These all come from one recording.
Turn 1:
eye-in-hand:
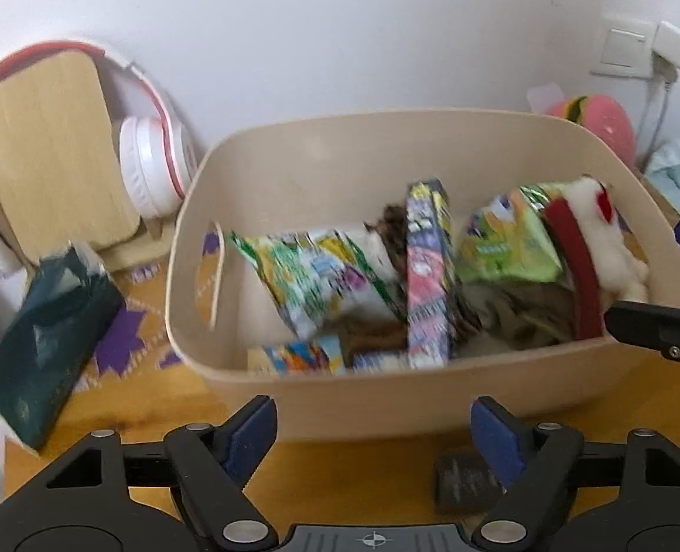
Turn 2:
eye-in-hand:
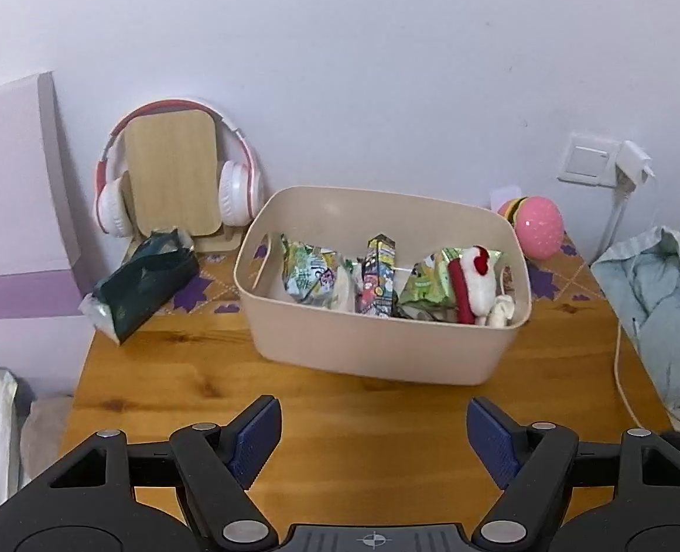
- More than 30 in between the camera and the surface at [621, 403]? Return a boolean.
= false
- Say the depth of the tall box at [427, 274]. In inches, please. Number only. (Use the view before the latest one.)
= 11.2
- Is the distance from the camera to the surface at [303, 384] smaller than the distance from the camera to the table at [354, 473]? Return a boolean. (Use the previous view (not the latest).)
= true
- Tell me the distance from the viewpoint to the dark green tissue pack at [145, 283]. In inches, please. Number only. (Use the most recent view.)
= 20.9
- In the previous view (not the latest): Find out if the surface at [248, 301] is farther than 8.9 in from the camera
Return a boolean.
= true
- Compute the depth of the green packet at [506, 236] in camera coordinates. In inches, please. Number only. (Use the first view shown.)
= 11.7
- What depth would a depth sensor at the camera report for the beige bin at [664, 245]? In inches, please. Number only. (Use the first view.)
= 9.4
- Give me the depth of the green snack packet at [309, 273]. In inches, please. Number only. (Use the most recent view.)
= 20.7
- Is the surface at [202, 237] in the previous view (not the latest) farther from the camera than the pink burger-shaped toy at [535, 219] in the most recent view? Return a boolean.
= false
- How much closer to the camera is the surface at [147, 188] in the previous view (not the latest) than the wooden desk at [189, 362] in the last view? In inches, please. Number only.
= 6.5
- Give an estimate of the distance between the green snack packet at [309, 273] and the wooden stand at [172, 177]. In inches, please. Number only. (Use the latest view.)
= 10.1
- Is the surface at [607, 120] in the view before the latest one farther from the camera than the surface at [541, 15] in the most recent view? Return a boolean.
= false
